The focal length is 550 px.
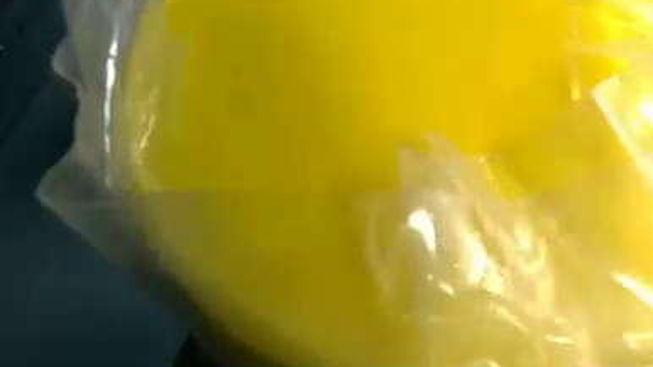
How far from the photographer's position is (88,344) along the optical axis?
0.256 meters

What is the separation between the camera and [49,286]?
27.5 centimetres

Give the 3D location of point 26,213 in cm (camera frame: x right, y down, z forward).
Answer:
(-16.4, 1.7, 30.5)

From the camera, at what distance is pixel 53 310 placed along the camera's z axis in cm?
26.6

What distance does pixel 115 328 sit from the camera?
0.857ft

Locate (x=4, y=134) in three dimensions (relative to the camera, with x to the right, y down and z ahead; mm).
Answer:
(-193, -29, 338)

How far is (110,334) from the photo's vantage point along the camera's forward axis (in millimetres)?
259

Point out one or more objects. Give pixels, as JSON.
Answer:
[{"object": "plastic-wrapped yellow lid", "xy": [440, 149]}]

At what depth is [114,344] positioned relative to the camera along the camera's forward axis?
25.6 cm

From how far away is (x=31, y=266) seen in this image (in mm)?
283

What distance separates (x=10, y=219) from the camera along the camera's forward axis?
0.302 m
